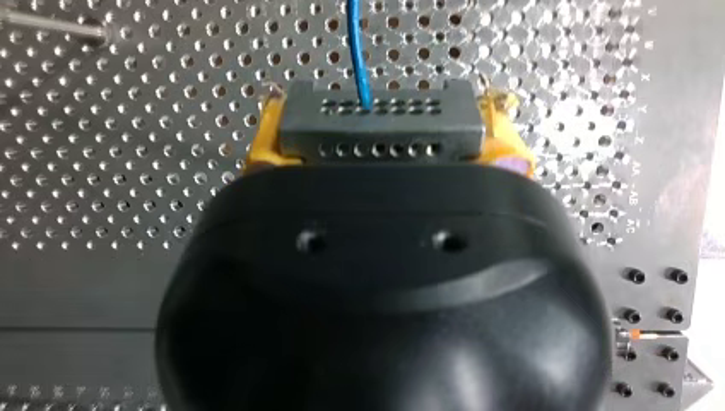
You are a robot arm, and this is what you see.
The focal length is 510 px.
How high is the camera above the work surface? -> 35.7 cm
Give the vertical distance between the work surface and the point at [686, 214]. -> 0.0 cm
